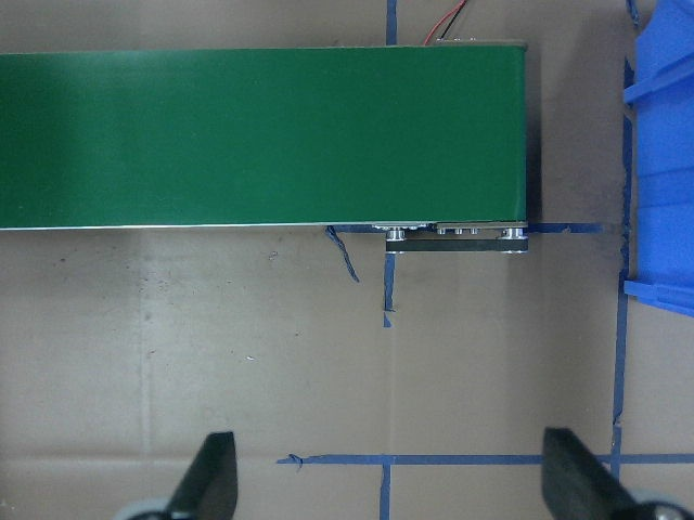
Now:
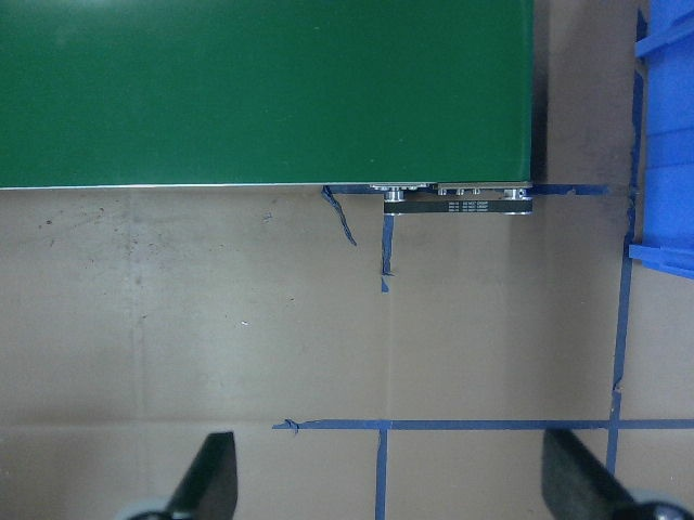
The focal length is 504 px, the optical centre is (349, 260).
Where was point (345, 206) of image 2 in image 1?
[348, 244]
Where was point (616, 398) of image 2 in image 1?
[616, 432]
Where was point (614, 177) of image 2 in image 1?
[607, 215]
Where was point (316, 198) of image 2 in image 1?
[320, 237]
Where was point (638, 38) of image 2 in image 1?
[626, 85]
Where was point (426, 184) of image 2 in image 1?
[426, 224]
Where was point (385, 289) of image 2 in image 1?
[387, 325]
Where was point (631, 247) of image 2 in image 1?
[626, 283]
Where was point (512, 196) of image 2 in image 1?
[508, 235]
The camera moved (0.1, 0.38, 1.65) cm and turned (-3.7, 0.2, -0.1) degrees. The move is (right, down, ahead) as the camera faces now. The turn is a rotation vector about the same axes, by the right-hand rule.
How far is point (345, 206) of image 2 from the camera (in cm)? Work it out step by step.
Same point in image 1: (348, 244)
Lens distortion: small
Without the rotation = (348, 244) rotated by (3.7, -0.2, 0.1) degrees = (346, 211)
Parallax in y = 211 − 206 = 5 px, too small to triangulate
Depth by eye ≈ 49.1 cm
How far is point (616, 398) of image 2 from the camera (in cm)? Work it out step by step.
Same point in image 1: (616, 432)
Lens distortion: small
Without the rotation = (616, 432) rotated by (3.7, -0.2, 0.1) degrees = (608, 397)
Parallax in x = 608 − 616 = -8 px, too small to triangulate
Depth by eye ≈ 51.6 cm
